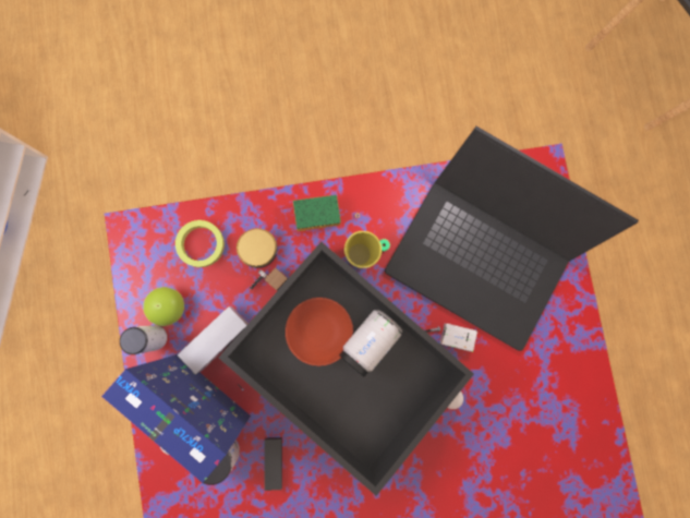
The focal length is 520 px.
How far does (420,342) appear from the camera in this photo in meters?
1.131

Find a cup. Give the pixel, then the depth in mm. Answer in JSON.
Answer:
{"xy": [363, 249], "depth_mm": 1145}

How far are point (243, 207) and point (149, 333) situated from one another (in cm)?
33.3

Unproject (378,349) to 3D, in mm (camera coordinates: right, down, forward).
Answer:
(67, 180, 1023)

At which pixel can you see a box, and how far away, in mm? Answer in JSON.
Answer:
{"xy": [179, 412], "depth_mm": 798}

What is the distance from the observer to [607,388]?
3.763ft

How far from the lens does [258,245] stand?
1.101 m

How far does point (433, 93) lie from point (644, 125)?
2.698 ft

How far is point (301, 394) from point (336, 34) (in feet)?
4.622

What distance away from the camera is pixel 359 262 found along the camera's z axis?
1141 millimetres

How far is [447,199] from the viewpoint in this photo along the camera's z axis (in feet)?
3.808

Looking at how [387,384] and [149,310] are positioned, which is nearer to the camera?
[149,310]

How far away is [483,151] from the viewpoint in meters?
1.002

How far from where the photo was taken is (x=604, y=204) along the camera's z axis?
0.965 m

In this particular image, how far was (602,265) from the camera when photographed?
1900 mm

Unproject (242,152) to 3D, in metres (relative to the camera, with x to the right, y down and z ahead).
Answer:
(-0.371, -0.387, 1.867)

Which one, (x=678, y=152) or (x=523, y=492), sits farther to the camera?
(x=678, y=152)

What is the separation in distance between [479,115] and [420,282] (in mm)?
1052

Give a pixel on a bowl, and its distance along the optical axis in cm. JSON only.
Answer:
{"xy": [318, 330], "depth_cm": 111.7}

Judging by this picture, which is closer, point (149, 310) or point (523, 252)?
point (149, 310)
